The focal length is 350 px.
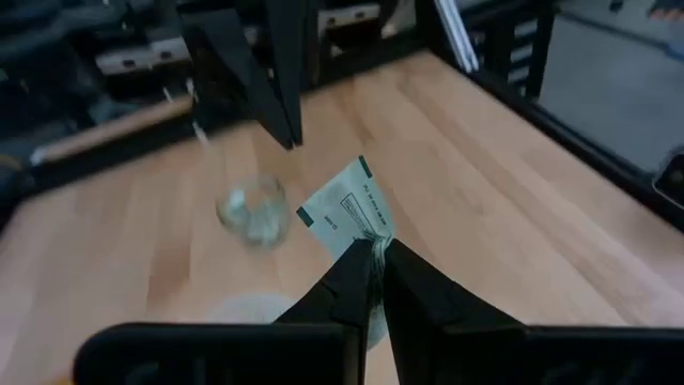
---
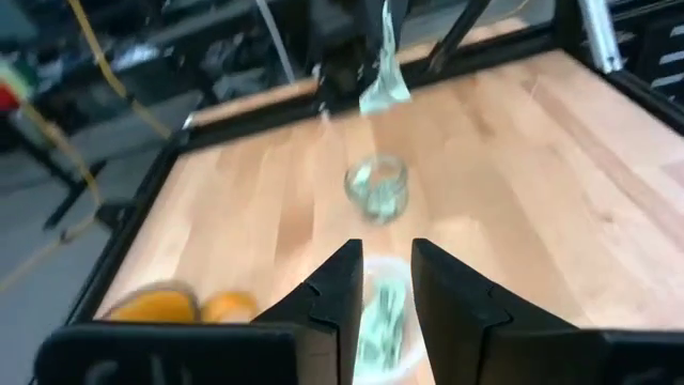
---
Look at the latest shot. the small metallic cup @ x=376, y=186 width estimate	69mm
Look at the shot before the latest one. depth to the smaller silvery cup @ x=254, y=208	355mm
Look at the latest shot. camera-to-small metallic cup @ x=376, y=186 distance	389mm
